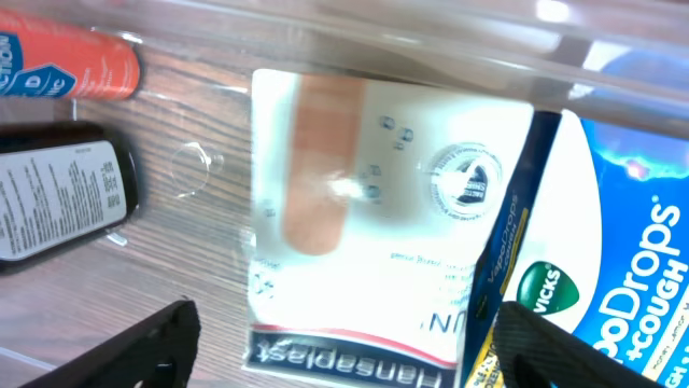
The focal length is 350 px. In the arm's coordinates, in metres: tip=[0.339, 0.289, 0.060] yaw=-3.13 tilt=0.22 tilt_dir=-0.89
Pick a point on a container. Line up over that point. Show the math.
Container: at (528, 50)
Going straight down, the gripper lands at: (350, 280)
Offset right in the image ~ 0.062 m
Offset up in the image ~ 0.077 m
Image right, in the arm's axes = (cos(yaw), sin(yaw)) = (cos(-3.13), sin(-3.13)) = (-1.000, -0.012)
Image up, in the arm's axes = (-sin(yaw), cos(yaw)) = (0.012, -1.000)
Move = offset right * image right + offset up * image up = 0.062 * (-1.000, -0.012) + 0.077 * (0.012, -1.000) = (-0.061, -0.078) m
New position = tip + move = (0.339, 0.289) + (-0.061, -0.078) = (0.278, 0.211) m
Length of the move = sqrt((-0.061)**2 + (-0.078)**2) = 0.099 m
Already lined up (within 0.02 m)? 0.099 >= 0.02, so no
